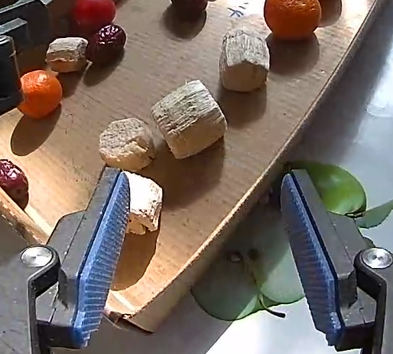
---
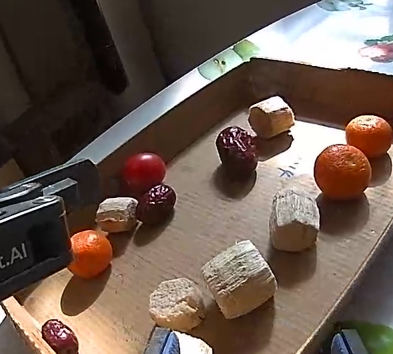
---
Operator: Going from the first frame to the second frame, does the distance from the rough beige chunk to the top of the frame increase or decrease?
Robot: Increase
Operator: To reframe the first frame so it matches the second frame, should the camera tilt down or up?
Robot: Up
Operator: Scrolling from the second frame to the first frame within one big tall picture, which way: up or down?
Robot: Down
